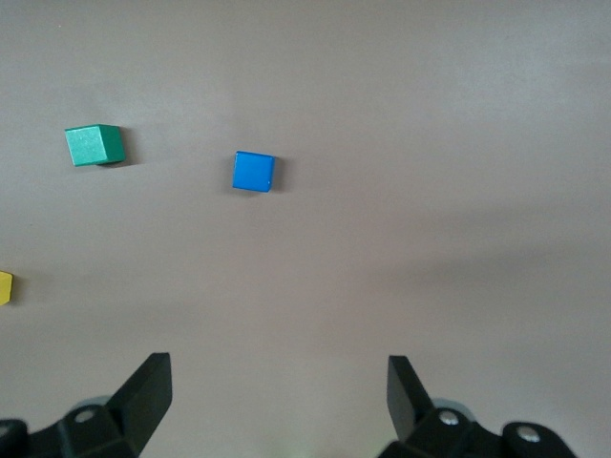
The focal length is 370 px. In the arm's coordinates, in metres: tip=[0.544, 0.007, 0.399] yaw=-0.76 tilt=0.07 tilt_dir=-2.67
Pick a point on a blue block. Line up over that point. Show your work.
Blue block: pixel (253, 171)
Going straight down, the gripper lands at: (304, 221)
Error right in the picture ~ -0.065 m
Error up in the picture ~ 0.077 m
Picture right, in the arm's axes = (cos(yaw), sin(yaw)) = (cos(-0.76), sin(-0.76)) = (0.725, -0.689)
Picture up, in the arm's axes = (-sin(yaw), cos(yaw)) = (0.689, 0.725)
Move = error right * picture right + error up * picture up = -0.065 * (0.725, -0.689) + 0.077 * (0.689, 0.725) = (0.006, 0.101) m
Target = tip + move = (0.544, 0.007) + (0.006, 0.101) = (0.550, 0.108) m
Distance to move = sqrt(0.006**2 + 0.101**2) = 0.101 m
Lined up before moving (within 0.02 m)? 0.101 >= 0.02, so no
